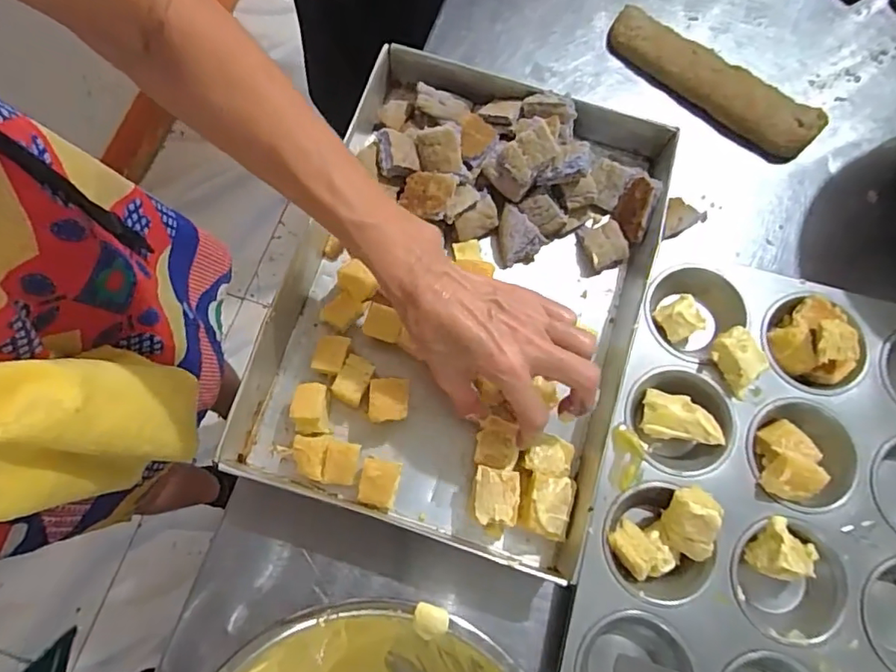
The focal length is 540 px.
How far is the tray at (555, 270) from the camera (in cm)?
38.4
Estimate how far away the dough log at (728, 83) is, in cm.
44.4
